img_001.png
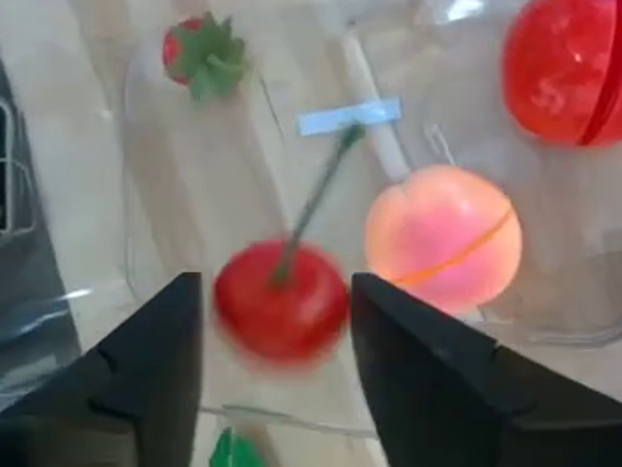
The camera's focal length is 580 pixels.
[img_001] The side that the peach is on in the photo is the right.
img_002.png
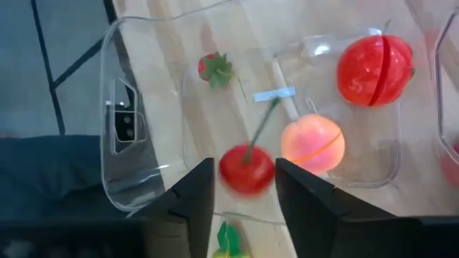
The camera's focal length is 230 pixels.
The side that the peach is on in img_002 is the right.
